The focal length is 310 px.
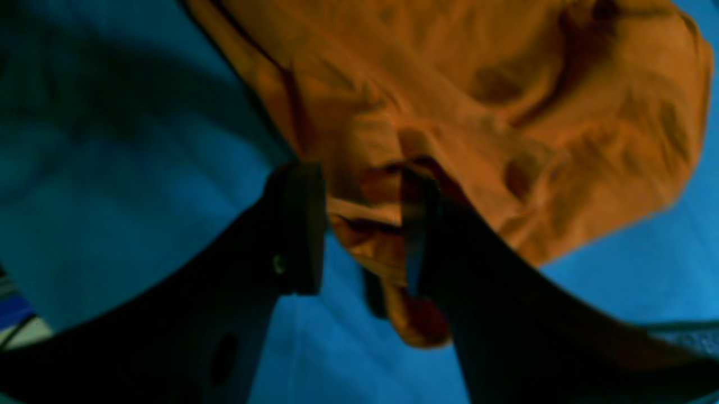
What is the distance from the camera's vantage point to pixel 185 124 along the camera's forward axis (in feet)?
0.670

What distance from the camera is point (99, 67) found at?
19.9cm

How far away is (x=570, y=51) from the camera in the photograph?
203 millimetres

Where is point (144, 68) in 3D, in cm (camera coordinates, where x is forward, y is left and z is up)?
(20.0, 14.1, 8.8)

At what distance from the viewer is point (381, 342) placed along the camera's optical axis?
0.225 meters

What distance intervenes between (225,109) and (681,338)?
37.2 cm

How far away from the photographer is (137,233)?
210mm

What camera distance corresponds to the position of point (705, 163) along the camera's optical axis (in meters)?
0.225

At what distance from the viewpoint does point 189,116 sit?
0.669 feet

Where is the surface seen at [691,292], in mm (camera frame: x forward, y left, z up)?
(235, -258, -70)

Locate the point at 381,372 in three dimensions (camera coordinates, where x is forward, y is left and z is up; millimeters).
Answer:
(227, -16, -126)

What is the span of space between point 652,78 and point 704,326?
19.8 centimetres

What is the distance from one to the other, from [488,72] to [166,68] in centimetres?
21.4

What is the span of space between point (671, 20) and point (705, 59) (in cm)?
5.1

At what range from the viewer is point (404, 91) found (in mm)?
196

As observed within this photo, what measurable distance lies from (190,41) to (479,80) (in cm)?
19.4

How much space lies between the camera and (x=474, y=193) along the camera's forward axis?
18.4 cm

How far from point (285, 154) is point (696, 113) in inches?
11.09
